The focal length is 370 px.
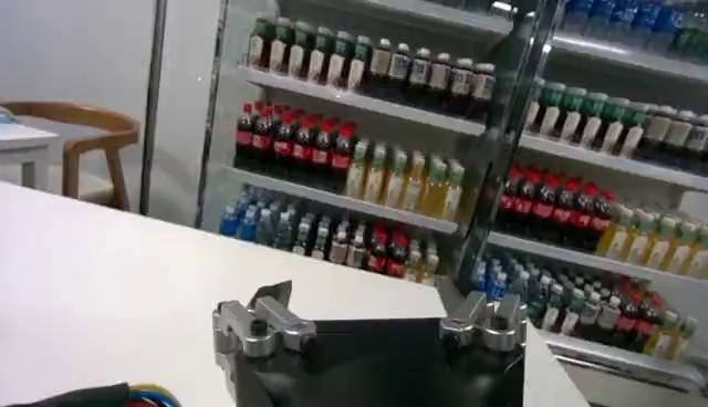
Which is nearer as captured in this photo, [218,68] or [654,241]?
[218,68]

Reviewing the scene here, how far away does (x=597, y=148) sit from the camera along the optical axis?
1.289 m

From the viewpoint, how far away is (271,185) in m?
1.327

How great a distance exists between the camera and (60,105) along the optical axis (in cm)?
165.9

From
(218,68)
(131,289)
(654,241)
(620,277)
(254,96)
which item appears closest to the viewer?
(131,289)

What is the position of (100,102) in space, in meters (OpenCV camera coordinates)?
(-1.380, -0.579, 1.937)

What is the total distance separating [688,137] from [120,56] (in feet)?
8.205

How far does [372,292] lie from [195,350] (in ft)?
0.888

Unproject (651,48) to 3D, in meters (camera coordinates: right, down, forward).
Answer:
(0.981, -0.544, 1.214)

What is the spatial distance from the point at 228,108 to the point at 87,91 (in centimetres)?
78.8

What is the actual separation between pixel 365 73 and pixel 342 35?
0.147 metres

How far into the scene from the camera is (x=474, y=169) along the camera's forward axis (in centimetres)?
129.3

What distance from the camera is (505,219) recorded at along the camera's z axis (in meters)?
1.359

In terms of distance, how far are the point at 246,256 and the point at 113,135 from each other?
3.900 ft

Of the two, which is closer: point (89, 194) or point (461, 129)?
point (461, 129)

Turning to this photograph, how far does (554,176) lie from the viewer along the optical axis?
4.620ft

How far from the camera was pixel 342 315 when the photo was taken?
48.6 centimetres

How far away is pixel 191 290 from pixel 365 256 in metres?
0.979

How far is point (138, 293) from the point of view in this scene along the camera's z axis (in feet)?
1.420

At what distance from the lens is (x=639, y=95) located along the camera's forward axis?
143.2 centimetres

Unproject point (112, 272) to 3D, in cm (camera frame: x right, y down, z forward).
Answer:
(-31.2, 7.8, 45.9)

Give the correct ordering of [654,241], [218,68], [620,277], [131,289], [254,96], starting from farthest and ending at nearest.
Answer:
1. [254,96]
2. [620,277]
3. [654,241]
4. [218,68]
5. [131,289]

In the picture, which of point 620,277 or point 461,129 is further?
point 620,277
